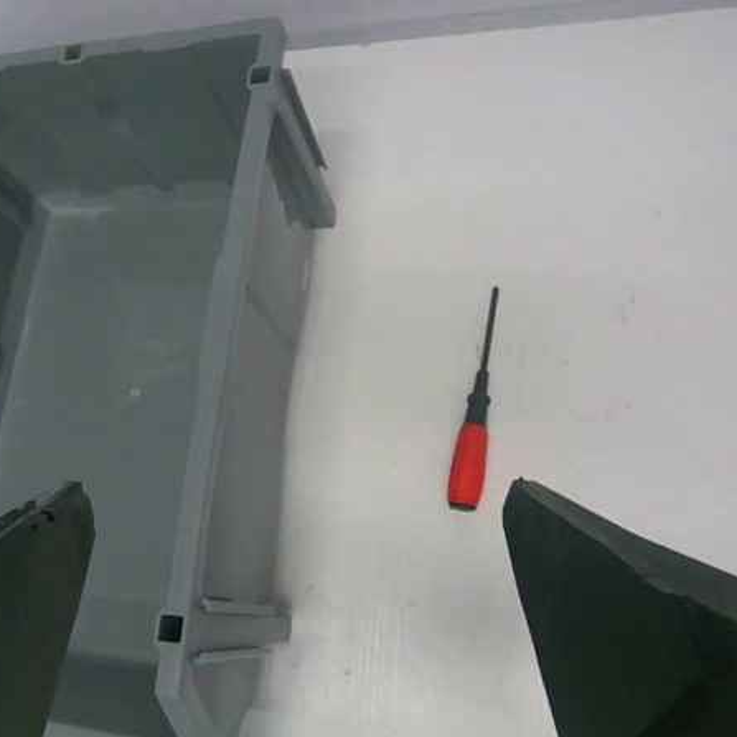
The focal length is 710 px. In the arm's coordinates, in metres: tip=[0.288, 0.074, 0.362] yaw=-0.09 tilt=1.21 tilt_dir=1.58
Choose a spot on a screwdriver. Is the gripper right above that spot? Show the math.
Screwdriver: at (472, 441)
Spot straight below the gripper: (440, 590)
Offset right in the picture ≈ 0.029 m
Offset up in the picture ≈ 0.095 m
Picture right, in the arm's axes = (cos(yaw), sin(yaw)) = (cos(-0.09), sin(-0.09)) = (0.996, -0.090)
Picture up, in the arm's axes = (-sin(yaw), cos(yaw)) = (0.090, 0.996)
Move = offset right × picture right + offset up × picture up = 0.029 × (0.996, -0.090) + 0.095 × (0.090, 0.996) = (0.037, 0.092) m
New position = tip + move = (0.288, 0.074) + (0.037, 0.092) = (0.325, 0.166) m
Distance to move = √(0.037² + 0.092²) = 0.099 m
Lined up (within 0.02 m)? 0.099 ≥ 0.02, so no
